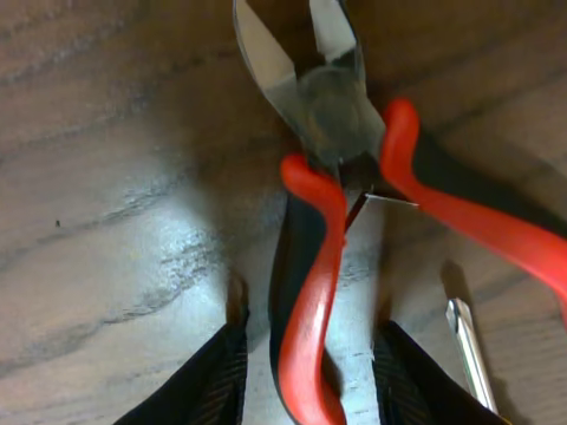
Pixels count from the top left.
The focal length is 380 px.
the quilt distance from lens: no quilt in view
thin silver shaft (x, y): (471, 354)
estimated depth of the spot at pixel (261, 155): 0.074 m
camera-to-spot at pixel (59, 370) distance: 0.105 m
red-and-black cutters pixel: (336, 118)
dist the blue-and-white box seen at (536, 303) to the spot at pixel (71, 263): not in this picture
